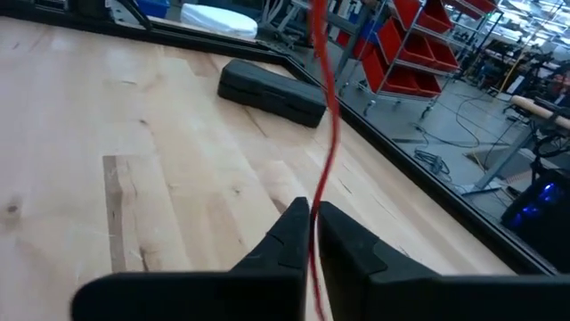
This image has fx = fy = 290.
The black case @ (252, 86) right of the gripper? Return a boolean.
false

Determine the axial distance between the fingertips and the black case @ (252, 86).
approximately 0.320 m

